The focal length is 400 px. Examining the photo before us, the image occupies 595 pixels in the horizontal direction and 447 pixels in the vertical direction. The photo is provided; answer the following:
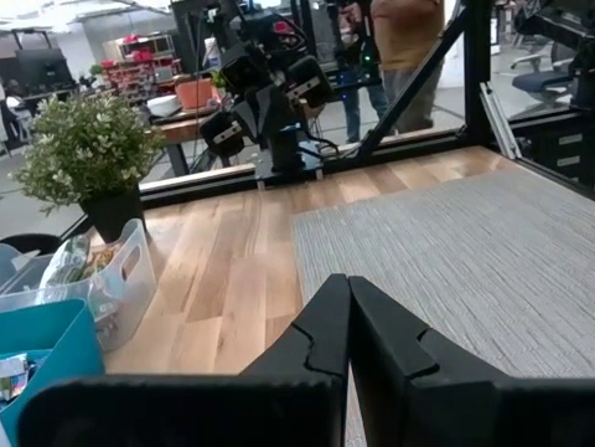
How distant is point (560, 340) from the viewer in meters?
0.291

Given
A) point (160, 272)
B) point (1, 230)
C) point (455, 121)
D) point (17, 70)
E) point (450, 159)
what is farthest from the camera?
point (17, 70)

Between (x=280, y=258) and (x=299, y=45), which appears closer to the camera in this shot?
(x=280, y=258)

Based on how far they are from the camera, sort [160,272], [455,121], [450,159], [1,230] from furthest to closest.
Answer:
[1,230], [455,121], [450,159], [160,272]

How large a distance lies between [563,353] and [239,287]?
31.0cm

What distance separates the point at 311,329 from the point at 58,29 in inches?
201.57

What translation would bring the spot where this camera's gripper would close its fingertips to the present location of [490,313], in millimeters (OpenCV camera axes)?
(149, 57, 224)

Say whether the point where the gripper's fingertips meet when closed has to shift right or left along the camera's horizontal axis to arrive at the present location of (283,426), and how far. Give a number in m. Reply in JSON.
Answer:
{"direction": "left", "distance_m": 0.017}

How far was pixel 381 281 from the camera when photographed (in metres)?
0.408

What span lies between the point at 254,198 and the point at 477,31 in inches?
18.91

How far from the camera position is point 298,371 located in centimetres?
5.9

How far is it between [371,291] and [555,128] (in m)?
0.842

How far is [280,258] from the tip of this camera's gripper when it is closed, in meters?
0.384

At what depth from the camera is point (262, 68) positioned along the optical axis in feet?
1.796

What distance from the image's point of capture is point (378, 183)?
25.91 inches

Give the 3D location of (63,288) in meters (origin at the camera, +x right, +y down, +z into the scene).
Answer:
(-0.207, 0.058, 0.364)

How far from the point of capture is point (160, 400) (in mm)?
36

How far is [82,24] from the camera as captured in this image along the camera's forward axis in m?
4.168

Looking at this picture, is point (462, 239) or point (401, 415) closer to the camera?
point (401, 415)

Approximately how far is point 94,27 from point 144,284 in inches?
184.36

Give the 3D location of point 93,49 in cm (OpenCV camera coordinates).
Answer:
(-210.9, -180.6, 424.6)

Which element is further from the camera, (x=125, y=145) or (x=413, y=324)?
(x=125, y=145)

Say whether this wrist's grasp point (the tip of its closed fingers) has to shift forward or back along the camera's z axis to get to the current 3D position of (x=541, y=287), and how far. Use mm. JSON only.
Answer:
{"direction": "forward", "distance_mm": 240}

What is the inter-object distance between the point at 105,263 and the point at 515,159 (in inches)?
24.17

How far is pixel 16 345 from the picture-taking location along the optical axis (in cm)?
37.4

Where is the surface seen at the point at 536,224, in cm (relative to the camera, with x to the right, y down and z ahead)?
(27.3, 0.1, 44.3)

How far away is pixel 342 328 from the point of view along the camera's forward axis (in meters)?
0.074
